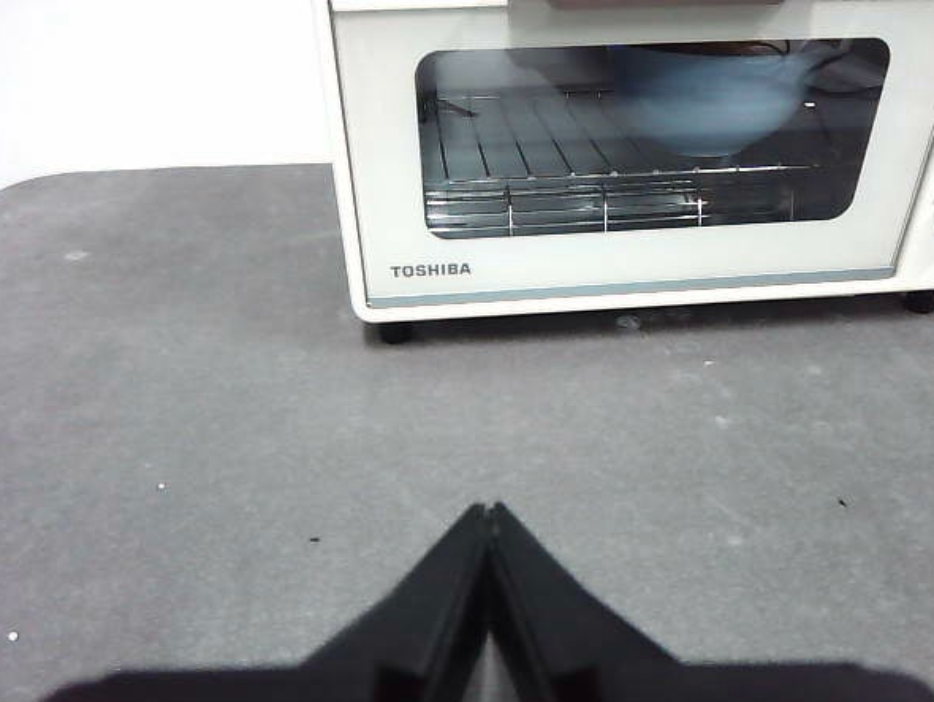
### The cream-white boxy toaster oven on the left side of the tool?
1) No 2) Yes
1)

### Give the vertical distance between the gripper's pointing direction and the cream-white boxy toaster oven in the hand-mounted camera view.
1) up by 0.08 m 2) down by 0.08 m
1)

